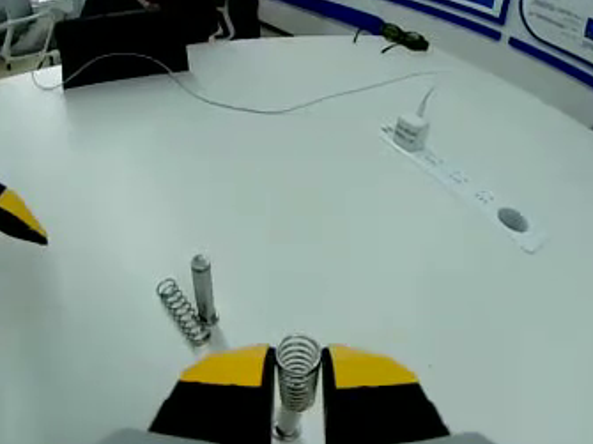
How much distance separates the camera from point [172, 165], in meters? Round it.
0.37 m

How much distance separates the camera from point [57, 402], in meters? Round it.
0.18 m

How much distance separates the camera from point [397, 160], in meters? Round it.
0.44 m

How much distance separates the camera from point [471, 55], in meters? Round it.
2.01 m

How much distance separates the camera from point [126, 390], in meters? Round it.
0.20 m

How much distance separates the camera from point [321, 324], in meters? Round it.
0.25 m

